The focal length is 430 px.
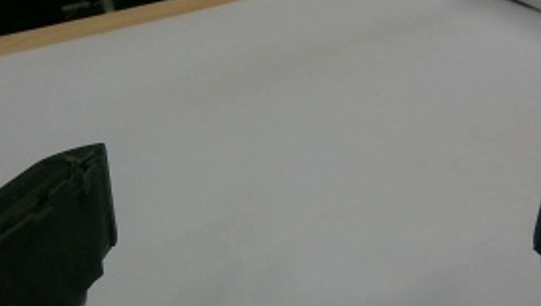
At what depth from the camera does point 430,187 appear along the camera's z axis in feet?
0.787

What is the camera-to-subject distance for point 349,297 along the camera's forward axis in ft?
0.625

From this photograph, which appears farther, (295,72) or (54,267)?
(295,72)

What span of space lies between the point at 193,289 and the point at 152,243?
0.036m

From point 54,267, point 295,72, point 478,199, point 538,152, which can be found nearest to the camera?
point 54,267

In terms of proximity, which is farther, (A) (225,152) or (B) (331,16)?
(B) (331,16)

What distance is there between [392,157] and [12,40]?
396mm

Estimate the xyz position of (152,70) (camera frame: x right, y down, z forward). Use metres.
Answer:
(-0.095, -0.066, 0.347)

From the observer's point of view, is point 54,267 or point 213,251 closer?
point 54,267

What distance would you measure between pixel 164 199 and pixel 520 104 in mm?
251

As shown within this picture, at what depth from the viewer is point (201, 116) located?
0.977 feet

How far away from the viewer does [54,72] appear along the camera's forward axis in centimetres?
34.9

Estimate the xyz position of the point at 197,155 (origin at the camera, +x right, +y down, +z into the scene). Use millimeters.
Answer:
(-44, 2, 265)

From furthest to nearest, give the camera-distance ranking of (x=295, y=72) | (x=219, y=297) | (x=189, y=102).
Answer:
(x=295, y=72) > (x=189, y=102) > (x=219, y=297)

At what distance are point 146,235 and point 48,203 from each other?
0.156m

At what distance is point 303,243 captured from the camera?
0.702ft

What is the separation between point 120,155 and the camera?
26.7 centimetres

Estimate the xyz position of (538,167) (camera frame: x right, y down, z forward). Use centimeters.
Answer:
(15.9, 0.9, 25.0)

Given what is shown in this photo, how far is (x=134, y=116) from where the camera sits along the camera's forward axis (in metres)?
0.300

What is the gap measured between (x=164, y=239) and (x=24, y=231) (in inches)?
6.21

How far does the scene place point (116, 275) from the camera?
203 mm

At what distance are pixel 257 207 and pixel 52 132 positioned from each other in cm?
15.4

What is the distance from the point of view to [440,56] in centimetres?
35.4
